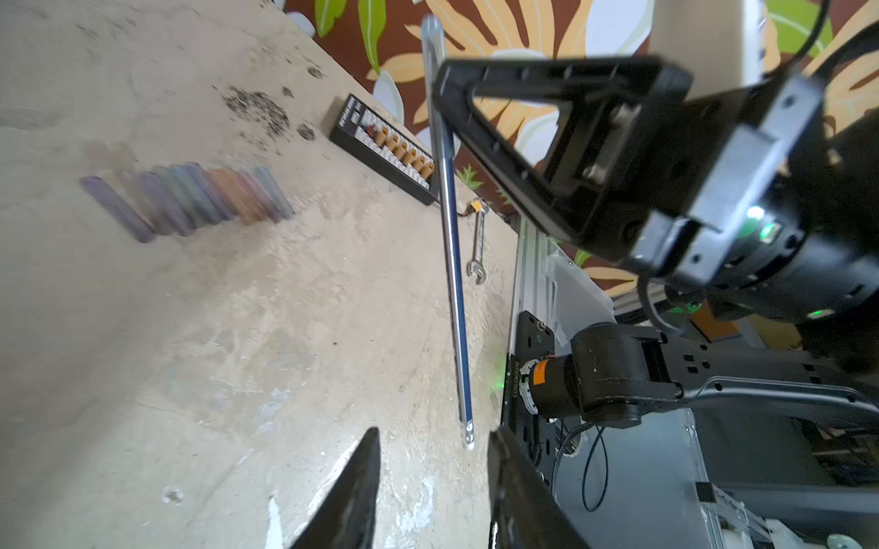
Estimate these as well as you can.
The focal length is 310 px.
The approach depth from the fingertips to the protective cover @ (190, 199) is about 168 millimeters.
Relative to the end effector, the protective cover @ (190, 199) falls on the left.
